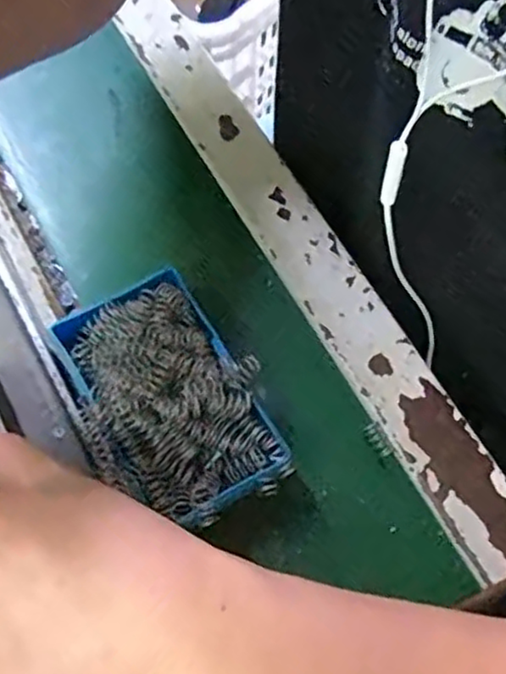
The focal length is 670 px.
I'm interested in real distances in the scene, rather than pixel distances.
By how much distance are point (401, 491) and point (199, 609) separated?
157 millimetres

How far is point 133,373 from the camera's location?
307 mm

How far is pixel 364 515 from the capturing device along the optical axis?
1.063 feet

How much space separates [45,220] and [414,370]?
225mm

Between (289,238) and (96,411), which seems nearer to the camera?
(96,411)

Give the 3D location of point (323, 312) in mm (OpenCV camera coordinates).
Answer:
(37, -13, 354)

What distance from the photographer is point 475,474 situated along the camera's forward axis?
1.078 ft

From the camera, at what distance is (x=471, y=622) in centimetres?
21.7

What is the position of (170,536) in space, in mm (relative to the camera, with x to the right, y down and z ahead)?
(-26, 63, 211)

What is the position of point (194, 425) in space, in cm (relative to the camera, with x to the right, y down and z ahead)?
(-2.7, 4.0, 30.0)

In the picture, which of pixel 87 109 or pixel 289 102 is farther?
pixel 87 109

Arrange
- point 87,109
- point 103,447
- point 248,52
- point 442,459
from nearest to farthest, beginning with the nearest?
point 103,447 → point 442,459 → point 87,109 → point 248,52

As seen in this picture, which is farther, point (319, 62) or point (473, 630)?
point (319, 62)

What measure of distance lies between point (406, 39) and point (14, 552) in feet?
0.761

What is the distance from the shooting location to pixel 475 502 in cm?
32.3

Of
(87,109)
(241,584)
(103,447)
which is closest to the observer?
(241,584)

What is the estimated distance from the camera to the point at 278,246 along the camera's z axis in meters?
0.368

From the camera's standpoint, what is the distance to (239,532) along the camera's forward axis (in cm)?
31.9

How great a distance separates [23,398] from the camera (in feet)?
0.996

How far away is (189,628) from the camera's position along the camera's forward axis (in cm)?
19.4

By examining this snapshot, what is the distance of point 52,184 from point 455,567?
0.992 feet

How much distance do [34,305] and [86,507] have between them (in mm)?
167

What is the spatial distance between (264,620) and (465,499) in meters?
0.161
